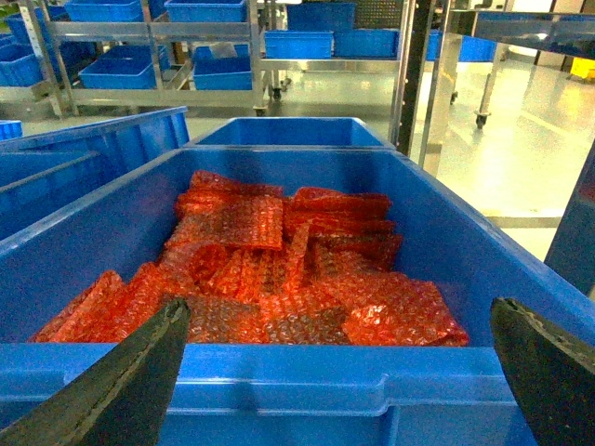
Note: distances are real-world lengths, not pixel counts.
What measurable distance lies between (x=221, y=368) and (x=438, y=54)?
2.713 ft

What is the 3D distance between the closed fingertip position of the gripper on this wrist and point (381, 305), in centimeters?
20.6

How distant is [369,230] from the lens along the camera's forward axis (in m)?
0.50

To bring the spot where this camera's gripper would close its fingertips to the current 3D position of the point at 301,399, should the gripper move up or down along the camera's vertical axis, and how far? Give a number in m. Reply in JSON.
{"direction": "down", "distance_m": 0.042}

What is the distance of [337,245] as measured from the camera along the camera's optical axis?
0.48 metres

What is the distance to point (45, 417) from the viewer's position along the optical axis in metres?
0.06

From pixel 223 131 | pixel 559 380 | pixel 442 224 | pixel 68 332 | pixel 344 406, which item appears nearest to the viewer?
pixel 559 380

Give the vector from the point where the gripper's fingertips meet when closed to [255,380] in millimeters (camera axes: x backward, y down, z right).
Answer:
(-42, 35, -28)

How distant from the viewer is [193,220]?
1.600 feet

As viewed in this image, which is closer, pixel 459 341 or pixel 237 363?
pixel 237 363

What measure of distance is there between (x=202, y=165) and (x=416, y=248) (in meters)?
0.35

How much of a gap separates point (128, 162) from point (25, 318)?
51.4cm

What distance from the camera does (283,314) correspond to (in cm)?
31.0

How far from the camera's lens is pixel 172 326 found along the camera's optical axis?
0.09m

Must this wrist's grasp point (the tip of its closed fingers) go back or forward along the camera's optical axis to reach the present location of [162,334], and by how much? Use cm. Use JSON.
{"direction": "back", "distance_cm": 1.9}

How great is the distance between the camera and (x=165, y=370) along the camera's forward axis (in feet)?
0.28

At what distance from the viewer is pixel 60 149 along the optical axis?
63.1 centimetres

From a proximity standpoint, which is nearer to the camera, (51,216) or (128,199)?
(51,216)

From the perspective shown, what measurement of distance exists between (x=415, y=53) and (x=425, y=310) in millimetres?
671

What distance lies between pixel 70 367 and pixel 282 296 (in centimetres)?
20.0

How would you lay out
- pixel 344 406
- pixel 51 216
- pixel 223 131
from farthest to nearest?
1. pixel 223 131
2. pixel 51 216
3. pixel 344 406

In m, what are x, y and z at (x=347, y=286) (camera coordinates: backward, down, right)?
(-0.328, 0.049, 0.038)

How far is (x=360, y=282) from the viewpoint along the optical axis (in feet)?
1.09

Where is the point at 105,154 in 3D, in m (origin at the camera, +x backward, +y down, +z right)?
(-0.634, -0.130, -0.339)

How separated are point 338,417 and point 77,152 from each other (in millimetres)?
616

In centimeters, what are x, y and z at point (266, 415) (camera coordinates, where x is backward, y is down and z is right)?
(-14.8, 7.4, -1.5)

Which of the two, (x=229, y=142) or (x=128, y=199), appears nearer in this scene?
(x=128, y=199)
